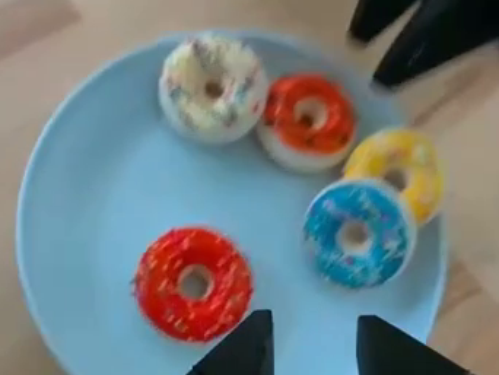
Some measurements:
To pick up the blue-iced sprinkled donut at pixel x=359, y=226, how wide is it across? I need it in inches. Close to 1.8 inches.
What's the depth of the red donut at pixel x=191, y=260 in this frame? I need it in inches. It's roughly 7.7 inches from the lens.
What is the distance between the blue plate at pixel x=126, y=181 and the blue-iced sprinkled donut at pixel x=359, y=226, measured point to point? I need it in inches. It comes to 4.2 inches.
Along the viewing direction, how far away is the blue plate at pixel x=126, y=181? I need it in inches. The camera is 8.4 inches from the blue plate at pixel x=126, y=181.
